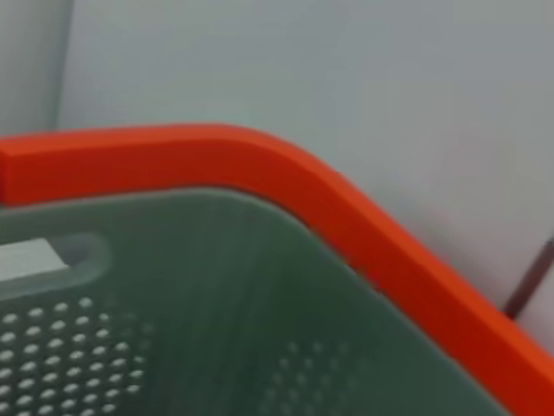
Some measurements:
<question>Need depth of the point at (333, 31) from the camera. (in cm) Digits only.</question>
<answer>38.7</answer>
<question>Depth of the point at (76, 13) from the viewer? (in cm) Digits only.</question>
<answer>61.9</answer>
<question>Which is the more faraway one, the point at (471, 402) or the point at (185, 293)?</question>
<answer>point at (185, 293)</answer>
